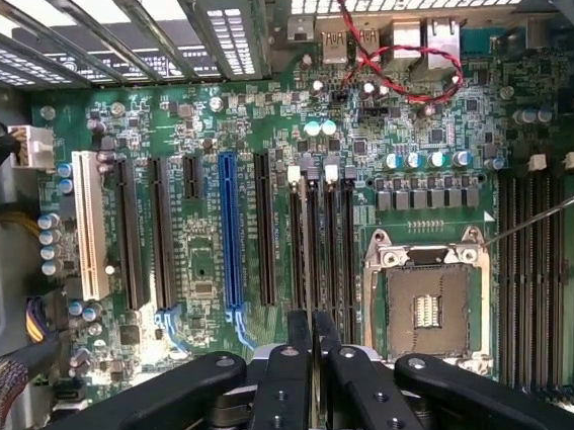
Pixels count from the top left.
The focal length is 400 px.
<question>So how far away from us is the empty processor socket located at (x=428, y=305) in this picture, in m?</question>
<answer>Roughly 0.243 meters.</answer>
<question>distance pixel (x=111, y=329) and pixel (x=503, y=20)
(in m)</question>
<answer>That's roughly 0.285 meters.</answer>
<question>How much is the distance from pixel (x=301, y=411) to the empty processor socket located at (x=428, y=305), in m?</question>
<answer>0.184 meters or so.</answer>
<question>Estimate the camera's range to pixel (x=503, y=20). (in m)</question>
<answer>0.210 meters.</answer>
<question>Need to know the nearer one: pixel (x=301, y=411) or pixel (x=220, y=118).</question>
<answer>That's pixel (x=301, y=411).</answer>
